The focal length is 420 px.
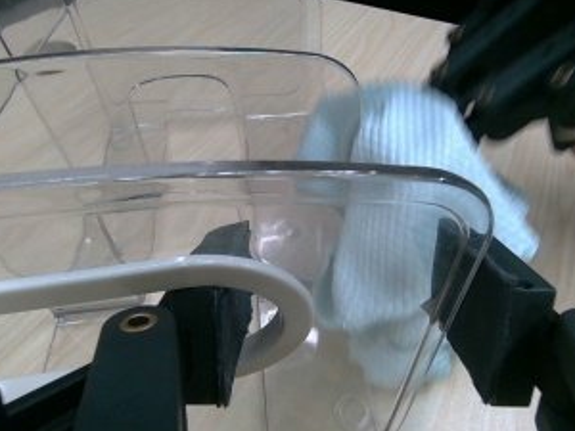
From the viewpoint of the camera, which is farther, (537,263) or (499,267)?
(537,263)

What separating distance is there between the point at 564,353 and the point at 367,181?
0.137ft

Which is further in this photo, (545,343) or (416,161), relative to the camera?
(416,161)

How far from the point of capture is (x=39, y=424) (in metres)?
0.062

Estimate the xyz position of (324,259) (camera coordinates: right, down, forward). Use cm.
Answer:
(0.7, 0.9, 8.0)

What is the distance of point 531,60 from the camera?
0.132 meters

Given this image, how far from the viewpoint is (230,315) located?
0.259 feet

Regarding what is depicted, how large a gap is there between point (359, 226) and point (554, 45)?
11.0 cm

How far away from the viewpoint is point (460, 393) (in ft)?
0.587

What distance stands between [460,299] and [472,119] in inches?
3.24

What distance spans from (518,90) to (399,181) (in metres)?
0.092

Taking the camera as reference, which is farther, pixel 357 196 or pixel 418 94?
pixel 418 94

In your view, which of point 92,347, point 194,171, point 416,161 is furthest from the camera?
point 92,347

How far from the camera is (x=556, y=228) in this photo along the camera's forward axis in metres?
0.242

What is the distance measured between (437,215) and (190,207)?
42 mm

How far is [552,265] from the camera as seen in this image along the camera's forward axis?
22.4cm

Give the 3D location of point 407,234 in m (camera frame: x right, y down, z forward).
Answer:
(0.021, 0.003, 0.072)

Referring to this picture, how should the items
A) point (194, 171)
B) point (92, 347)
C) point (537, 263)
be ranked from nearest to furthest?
1. point (194, 171)
2. point (92, 347)
3. point (537, 263)

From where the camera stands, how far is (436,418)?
6.79 inches

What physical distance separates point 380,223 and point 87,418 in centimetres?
5.0

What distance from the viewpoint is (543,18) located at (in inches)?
5.90

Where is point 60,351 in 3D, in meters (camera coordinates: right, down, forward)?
(-0.106, 0.064, 0.198)

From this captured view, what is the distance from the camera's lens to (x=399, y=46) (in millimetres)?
397
